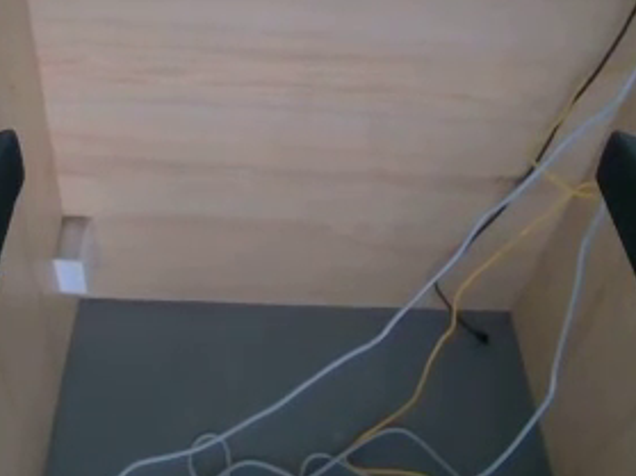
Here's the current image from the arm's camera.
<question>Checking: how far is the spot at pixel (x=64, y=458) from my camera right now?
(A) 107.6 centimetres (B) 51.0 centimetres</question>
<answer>(A) 107.6 centimetres</answer>
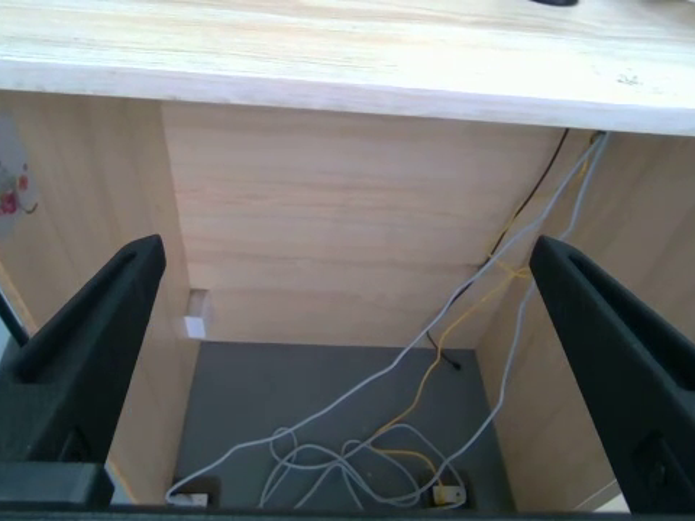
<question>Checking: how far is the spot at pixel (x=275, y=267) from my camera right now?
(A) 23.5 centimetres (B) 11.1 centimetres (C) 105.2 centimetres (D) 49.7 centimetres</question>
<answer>(C) 105.2 centimetres</answer>
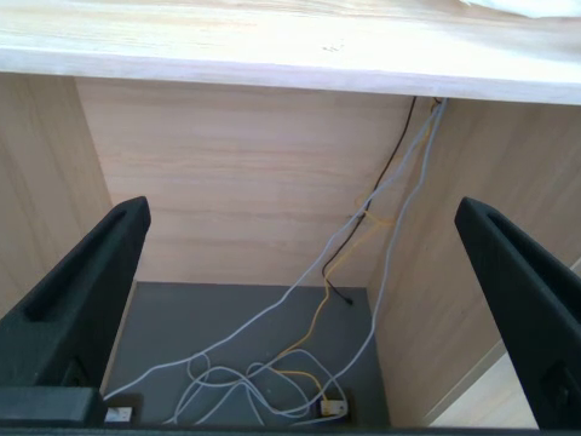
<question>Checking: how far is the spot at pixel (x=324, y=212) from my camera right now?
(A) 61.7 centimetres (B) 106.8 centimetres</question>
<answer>(B) 106.8 centimetres</answer>
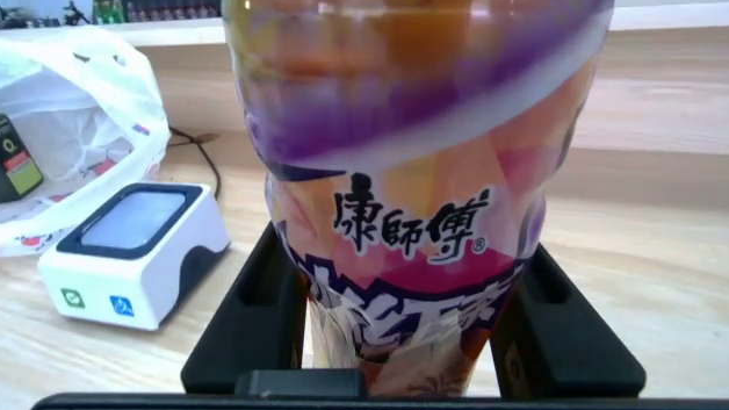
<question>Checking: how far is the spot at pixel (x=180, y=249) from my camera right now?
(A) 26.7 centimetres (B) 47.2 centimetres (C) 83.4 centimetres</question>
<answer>(A) 26.7 centimetres</answer>
